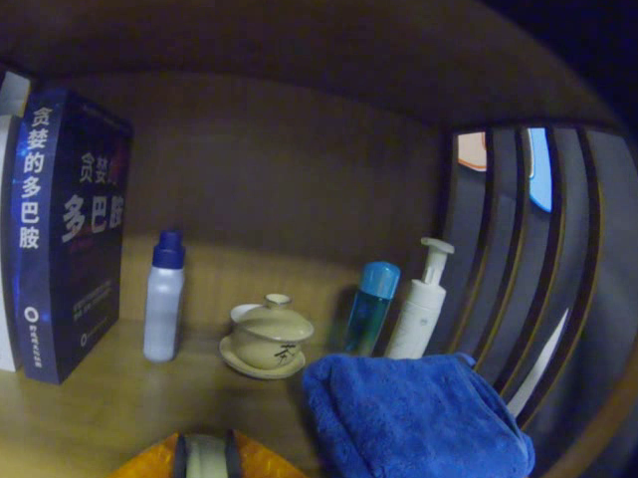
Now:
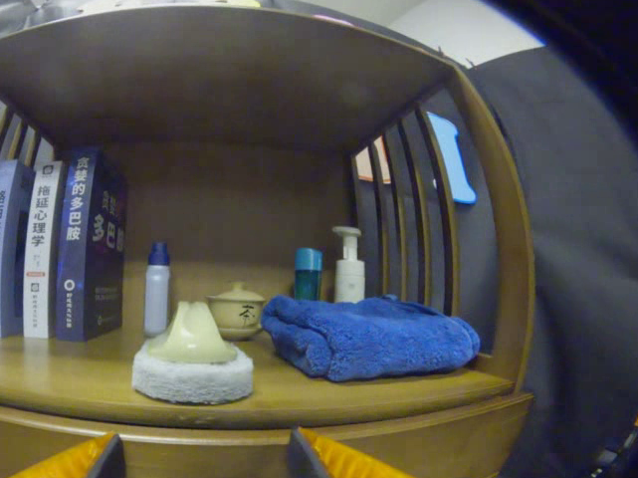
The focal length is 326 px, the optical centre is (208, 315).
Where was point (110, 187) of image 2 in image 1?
[96, 144]
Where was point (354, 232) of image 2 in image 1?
[445, 248]
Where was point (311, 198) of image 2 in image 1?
[391, 174]
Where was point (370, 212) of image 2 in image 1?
[470, 207]
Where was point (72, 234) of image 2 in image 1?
[27, 239]
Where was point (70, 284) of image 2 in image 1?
[32, 313]
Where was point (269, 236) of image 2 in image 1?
[327, 219]
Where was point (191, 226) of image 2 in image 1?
[220, 193]
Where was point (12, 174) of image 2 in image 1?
out of view
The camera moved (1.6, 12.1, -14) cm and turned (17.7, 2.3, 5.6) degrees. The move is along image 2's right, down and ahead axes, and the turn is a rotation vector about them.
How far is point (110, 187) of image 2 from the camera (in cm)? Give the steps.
In image 1: (96, 144)
Lens distortion: too large to triangulate
Depth ≈ 41.4 cm
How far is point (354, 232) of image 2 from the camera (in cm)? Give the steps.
In image 1: (445, 248)
Lens distortion: too large to triangulate
Depth ≈ 43.0 cm
